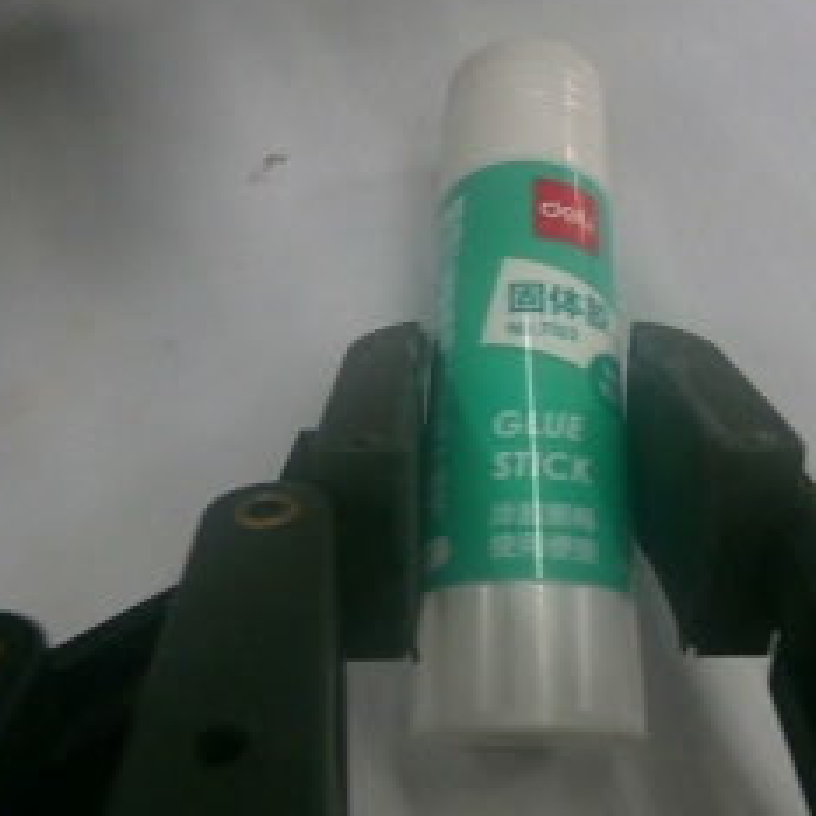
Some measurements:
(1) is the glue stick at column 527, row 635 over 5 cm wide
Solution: no
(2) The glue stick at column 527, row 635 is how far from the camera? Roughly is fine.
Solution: around 7 cm
